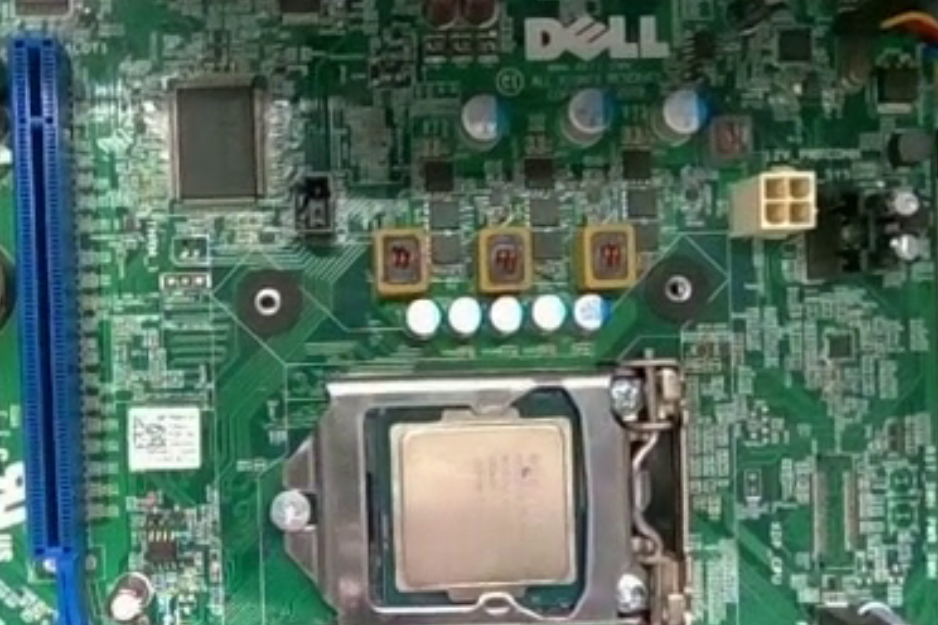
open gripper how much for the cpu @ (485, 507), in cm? 3.2 cm.
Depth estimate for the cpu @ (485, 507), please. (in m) 0.178 m.
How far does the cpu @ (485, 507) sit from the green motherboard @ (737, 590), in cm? 5.1 cm.
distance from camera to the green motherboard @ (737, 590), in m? 0.185 m.
